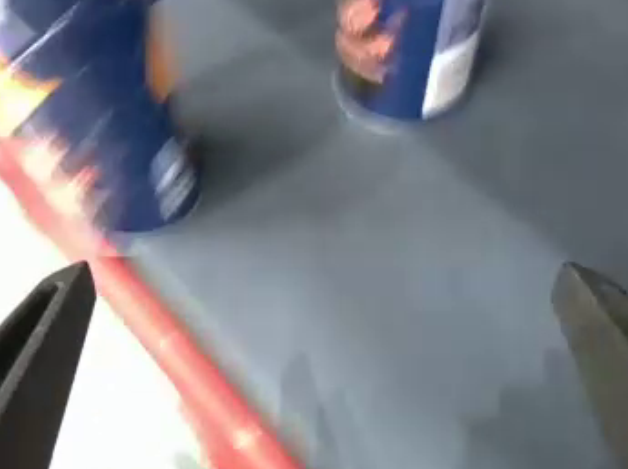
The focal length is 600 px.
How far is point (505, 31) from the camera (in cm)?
32.0
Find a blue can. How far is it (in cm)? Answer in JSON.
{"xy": [51, 59], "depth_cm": 17.9}
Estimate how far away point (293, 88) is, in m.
0.31
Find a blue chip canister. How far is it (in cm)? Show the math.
Location: (408, 15)
Edge pixels: (337, 49), (476, 49)
Apparent size = 476 - 337 = 139 px
True size ~ 6.0 cm
Depth = focal length * true size / apparent size = 600 * 6.0 / 139 = 25.9 cm
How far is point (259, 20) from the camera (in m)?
0.33
